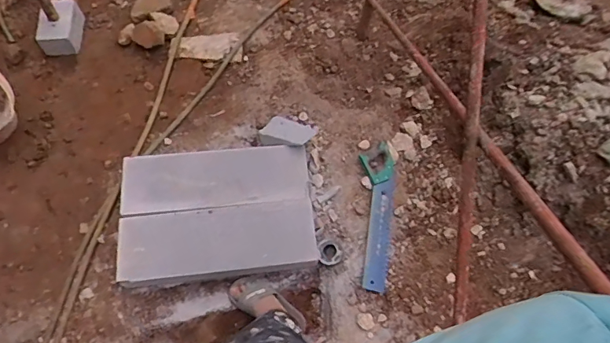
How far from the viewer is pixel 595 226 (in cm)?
123.2

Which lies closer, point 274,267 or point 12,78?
point 274,267

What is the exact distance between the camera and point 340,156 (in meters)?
1.569

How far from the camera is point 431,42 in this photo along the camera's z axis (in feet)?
5.612

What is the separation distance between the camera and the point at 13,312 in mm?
1415

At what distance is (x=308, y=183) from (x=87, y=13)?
1248 millimetres

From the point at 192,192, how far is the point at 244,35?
74.1cm

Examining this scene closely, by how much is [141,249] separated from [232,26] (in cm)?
97.0

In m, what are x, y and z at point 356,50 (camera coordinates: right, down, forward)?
(0.207, -0.484, 1.793)

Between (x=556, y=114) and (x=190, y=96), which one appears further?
(x=190, y=96)

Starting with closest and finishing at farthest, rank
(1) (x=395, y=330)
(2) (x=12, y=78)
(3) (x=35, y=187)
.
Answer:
(1) (x=395, y=330) → (3) (x=35, y=187) → (2) (x=12, y=78)

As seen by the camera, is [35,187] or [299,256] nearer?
[299,256]

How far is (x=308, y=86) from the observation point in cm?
167.4

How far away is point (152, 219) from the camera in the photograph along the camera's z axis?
4.473 feet

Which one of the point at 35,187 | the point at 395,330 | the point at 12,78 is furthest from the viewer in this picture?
the point at 12,78

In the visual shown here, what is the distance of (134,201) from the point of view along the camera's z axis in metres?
1.351

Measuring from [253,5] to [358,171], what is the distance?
0.881m

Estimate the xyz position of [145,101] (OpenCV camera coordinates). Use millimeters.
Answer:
(-600, -265, 1687)

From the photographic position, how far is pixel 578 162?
126.8 centimetres

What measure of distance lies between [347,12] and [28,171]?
140.7cm

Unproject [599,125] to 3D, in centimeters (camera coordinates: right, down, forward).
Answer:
(85.4, -13.3, 129.7)

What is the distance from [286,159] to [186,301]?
539mm

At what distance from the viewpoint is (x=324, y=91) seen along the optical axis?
66.55 inches
